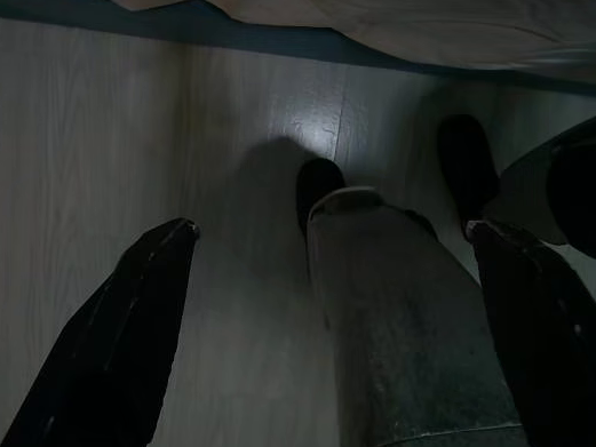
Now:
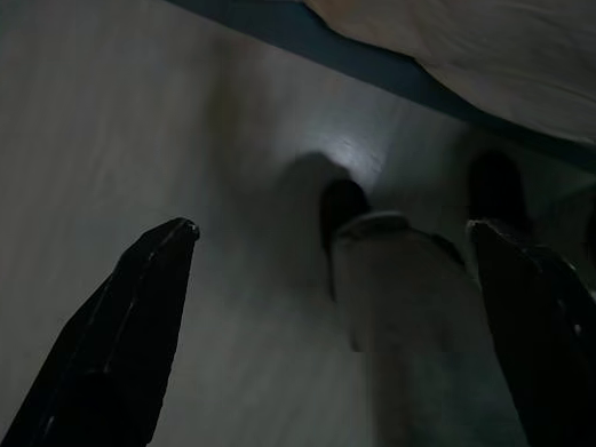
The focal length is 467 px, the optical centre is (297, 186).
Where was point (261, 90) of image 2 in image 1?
[199, 91]
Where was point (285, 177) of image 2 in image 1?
[246, 171]
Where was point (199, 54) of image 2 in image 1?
[128, 71]
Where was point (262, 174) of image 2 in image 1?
[223, 173]
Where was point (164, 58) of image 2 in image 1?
[94, 84]
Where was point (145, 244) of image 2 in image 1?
on the gripper
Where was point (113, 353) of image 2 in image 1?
on the gripper
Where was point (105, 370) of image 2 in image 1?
on the gripper
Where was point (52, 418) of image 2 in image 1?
on the gripper
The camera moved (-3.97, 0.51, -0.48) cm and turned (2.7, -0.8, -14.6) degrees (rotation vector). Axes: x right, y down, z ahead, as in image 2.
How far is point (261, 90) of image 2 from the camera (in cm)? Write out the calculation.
Same point in image 1: (199, 91)
Lens distortion: small
With the camera's turn undone = (199, 91) rotated by (-2.7, 0.8, 14.6) degrees = (231, 93)
Parallax in x = 231 - 261 = -30 px
Pixels from centre = 231 - 297 = -66 px
Depth = (focal length * move right - pixels from centre * move ahead) / parallax = (467 * (-3.97) - (-66) * (-0.48)) / (-30) = (-1853.99 - 31.68) / (-30) = -1885.67 / (-30) = 62.9 cm
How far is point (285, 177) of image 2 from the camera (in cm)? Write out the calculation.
Same point in image 1: (246, 171)
Lens distortion: small
With the camera's turn undone = (246, 171) rotated by (-2.7, 0.8, 14.6) degrees = (255, 181)
Parallax in x = 255 - 285 = -30 px
Pixels from centre = 255 - 297 = -42 px
Depth = (focal length * move right - pixels from centre * move ahead) / parallax = (467 * (-3.97) - (-42) * (-0.48)) / (-30) = (-1853.99 - 20.16) / (-30) = -1874.15 / (-30) = 62.5 cm
